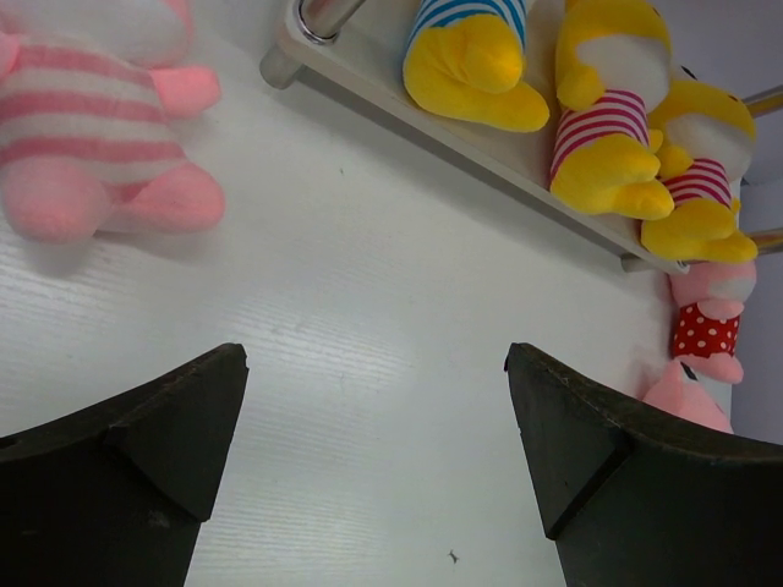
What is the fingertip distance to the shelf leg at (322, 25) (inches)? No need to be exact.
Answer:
8
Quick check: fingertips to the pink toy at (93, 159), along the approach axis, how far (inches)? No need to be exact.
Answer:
4
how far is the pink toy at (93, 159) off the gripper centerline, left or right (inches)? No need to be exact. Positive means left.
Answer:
+5
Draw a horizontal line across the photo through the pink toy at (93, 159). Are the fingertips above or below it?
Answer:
below
